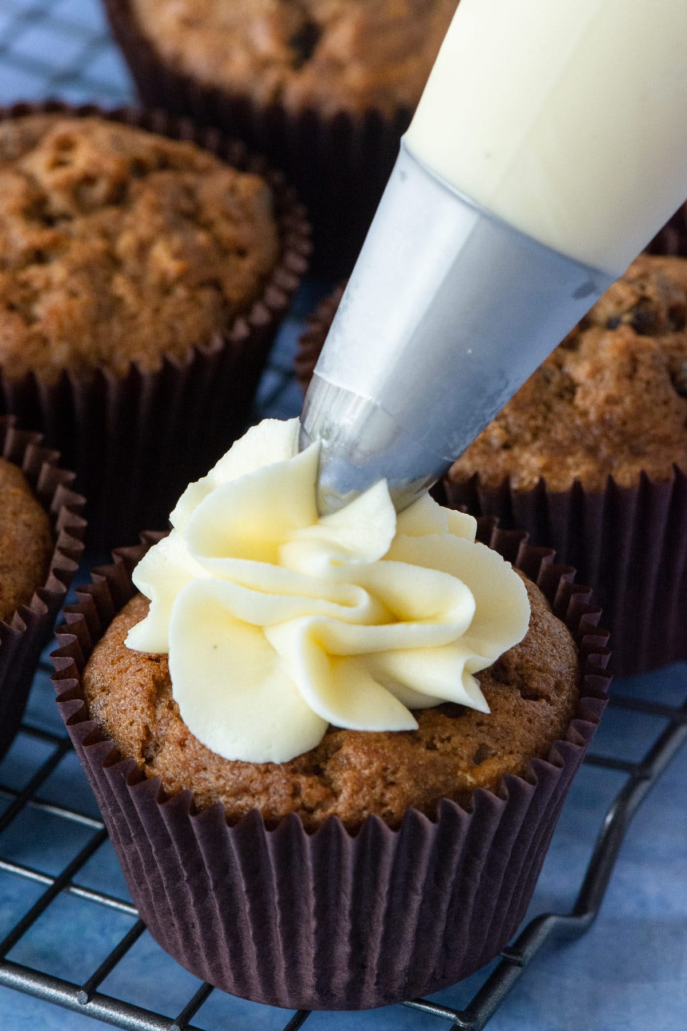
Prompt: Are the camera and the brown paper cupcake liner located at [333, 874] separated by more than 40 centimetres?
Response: no

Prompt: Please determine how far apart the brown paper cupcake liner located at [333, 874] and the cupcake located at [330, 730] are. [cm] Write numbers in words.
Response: two centimetres

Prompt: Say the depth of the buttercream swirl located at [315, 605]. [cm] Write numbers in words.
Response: twenty-three centimetres

